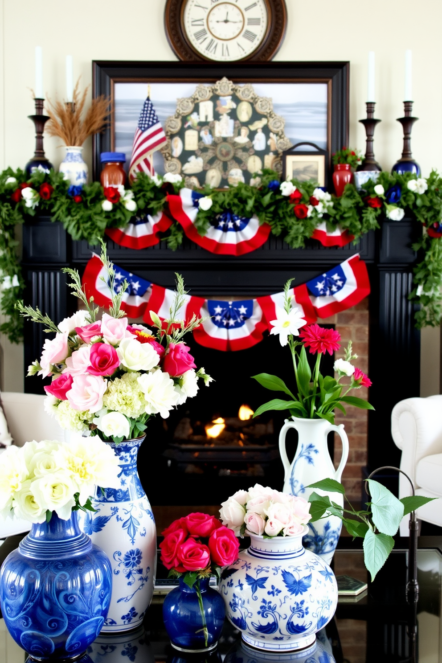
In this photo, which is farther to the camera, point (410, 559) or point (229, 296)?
point (229, 296)

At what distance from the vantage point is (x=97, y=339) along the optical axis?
3.55 ft

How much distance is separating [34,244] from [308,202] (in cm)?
134

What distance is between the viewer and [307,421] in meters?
1.36

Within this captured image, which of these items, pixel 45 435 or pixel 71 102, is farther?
pixel 71 102

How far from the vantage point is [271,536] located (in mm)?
1089

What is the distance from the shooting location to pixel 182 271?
10.3 ft

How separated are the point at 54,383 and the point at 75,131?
7.65 feet

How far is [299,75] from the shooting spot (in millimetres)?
3180

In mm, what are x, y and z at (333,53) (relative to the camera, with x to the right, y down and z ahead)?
(582, -1430, 3234)

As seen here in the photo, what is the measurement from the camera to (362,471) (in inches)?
130

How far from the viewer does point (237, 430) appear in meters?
3.41

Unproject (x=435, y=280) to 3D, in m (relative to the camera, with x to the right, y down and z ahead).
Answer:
(1.04, -0.25, 3.05)

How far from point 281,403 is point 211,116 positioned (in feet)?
7.26

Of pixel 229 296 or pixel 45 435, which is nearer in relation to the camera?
pixel 45 435

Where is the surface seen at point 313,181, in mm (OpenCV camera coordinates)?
(458, -743, 3113)

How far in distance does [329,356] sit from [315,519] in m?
2.33

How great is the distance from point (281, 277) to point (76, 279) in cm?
218

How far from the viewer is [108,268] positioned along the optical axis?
1081mm

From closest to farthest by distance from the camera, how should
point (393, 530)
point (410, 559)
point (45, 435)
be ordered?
point (393, 530) < point (410, 559) < point (45, 435)

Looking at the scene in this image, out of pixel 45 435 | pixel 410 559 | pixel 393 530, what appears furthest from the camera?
pixel 45 435

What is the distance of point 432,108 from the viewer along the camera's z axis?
3270 millimetres

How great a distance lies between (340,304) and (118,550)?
7.28 feet
